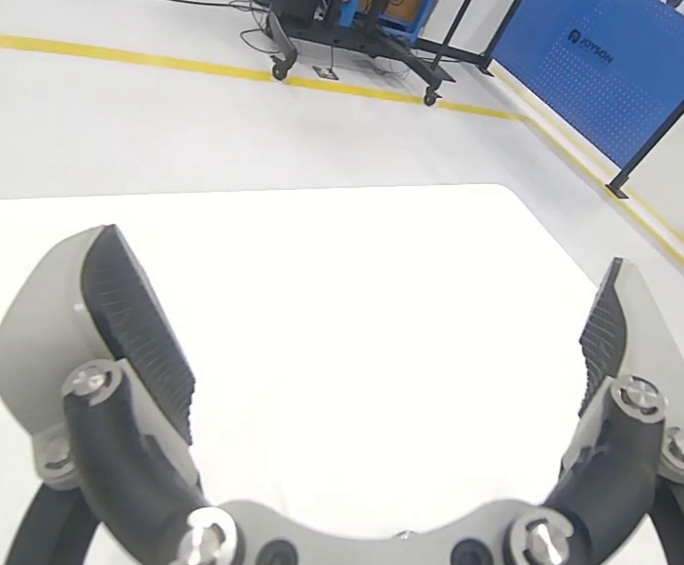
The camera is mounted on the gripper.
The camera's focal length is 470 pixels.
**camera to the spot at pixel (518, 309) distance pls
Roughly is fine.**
52 cm from the camera.

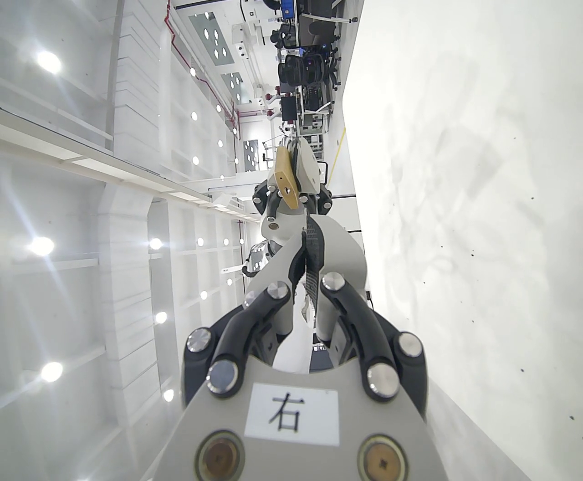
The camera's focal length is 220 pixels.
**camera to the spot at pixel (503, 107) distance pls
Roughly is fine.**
14 cm from the camera.

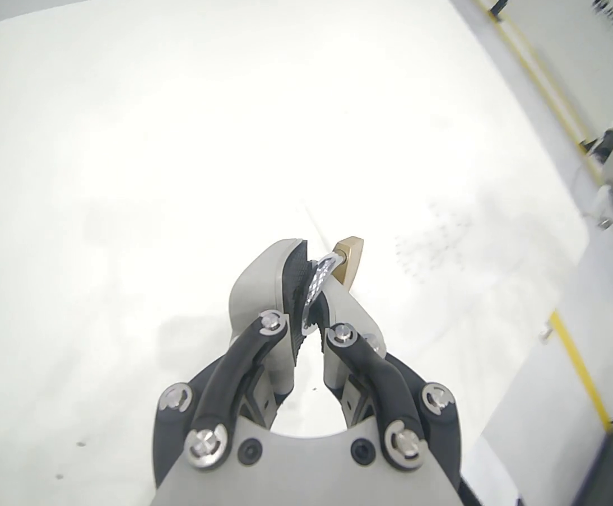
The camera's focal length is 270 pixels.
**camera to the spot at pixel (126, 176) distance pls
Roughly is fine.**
21 cm from the camera.

